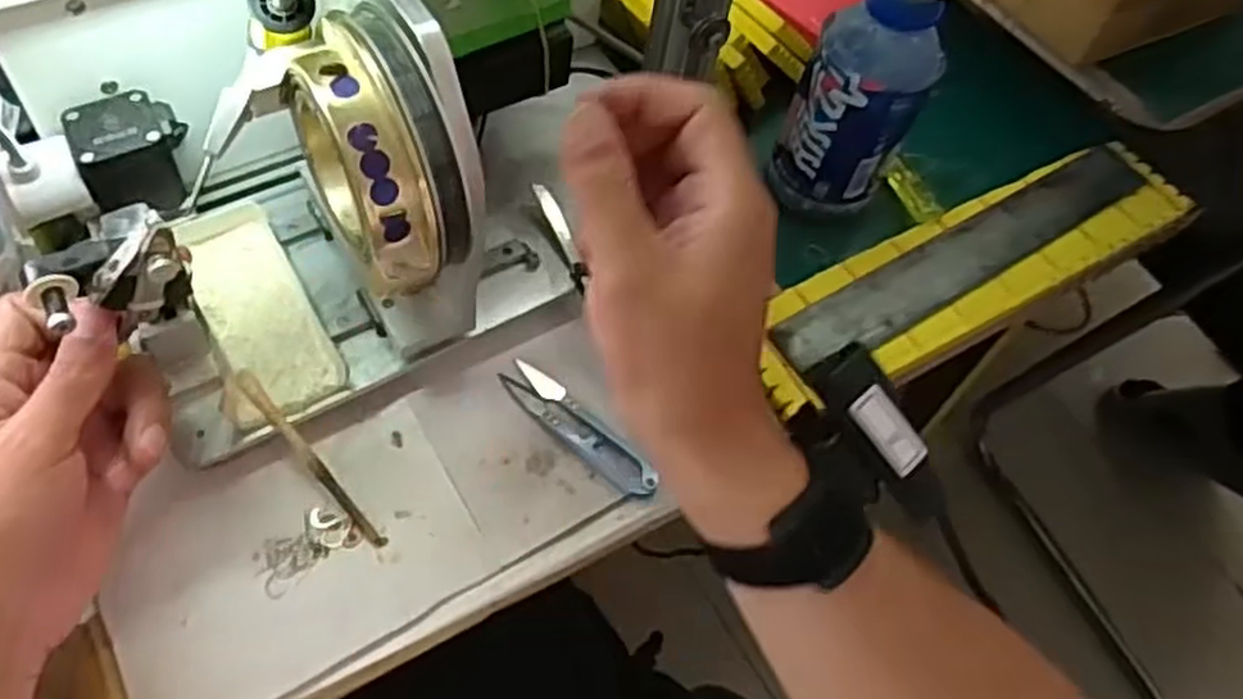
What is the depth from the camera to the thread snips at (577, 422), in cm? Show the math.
Edges: (513, 374), (651, 497)
Real size parallel to the image plane ≈ 9.8 cm
Size in the image = sqrt((651 - 513)^2 + (497 - 374)^2) = 185 px
Focal length ≈ 900 px
Distance from the camera = focal length * real size / size in the image = 900 * 9.8 / 185 = 47.7 cm
